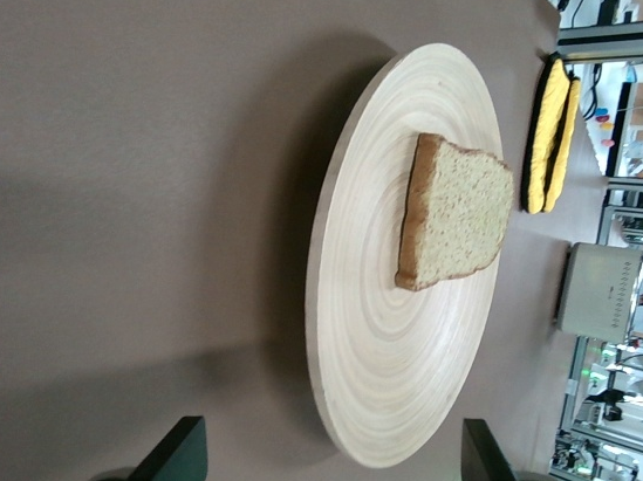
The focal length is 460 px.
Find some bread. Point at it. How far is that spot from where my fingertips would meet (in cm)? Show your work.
Where the fingertips would meet: at (333, 446), depth ≈ 16.4 cm
Bread: at (460, 189), depth ≈ 37.0 cm
Forward = object depth - fingertip depth = 37.0 - 16.4 = 20.6 cm
Right of the fingertips ≈ 9.1 cm
Down from the fingertips ≈ -13.3 cm
Total distance = sqrt(forward^2 + right^2 + down^2) = sqrt(20.6^2 + 9.1^2 + (-13.3)^2) = 26.2 cm
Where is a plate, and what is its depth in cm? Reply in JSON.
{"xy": [390, 349], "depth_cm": 36.3}
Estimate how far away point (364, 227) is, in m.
0.300
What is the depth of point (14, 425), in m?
0.158
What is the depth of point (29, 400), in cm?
16.1
